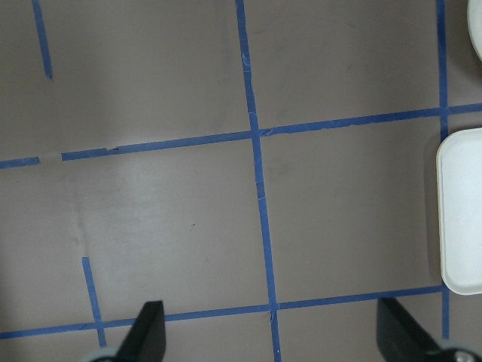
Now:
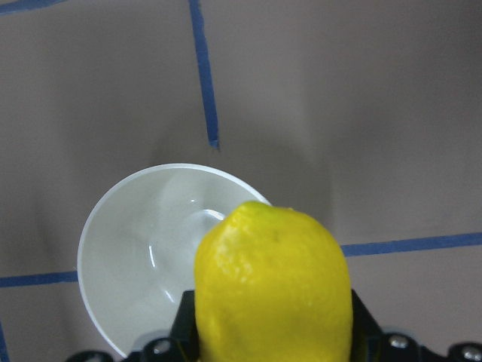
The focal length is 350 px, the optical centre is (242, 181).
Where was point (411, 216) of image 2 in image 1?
[176, 124]
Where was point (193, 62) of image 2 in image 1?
[33, 21]
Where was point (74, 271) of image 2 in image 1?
out of view
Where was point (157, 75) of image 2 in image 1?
[8, 28]
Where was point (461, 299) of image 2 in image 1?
[210, 177]
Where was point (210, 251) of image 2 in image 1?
out of view
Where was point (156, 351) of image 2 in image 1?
on the gripper
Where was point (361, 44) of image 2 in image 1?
[138, 13]
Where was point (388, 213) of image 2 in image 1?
[162, 123]
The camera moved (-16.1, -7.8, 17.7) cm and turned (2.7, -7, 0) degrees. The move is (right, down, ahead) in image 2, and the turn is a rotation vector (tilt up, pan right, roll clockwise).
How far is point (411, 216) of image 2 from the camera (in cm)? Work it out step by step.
Same point in image 1: (176, 124)
Lens distortion: small
With the camera's turn undone = (176, 124) rotated by (-2.7, 7, 0) degrees = (220, 142)
Shift in x = 220 - 411 = -191 px
Pixels from centre = 220 - 242 = -22 px
Depth = (focal length * move right - pixels from centre * move ahead) / shift = (350 * (-16.1) - (-22) * 17.7) / (-191) = (-5635 - (-389.4)) / (-191) = -5245.6 / (-191) = 27.5 cm
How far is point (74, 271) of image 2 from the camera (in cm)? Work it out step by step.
Same point in image 1: out of view, so can't triangulate
Depth ≈ 31.9 cm
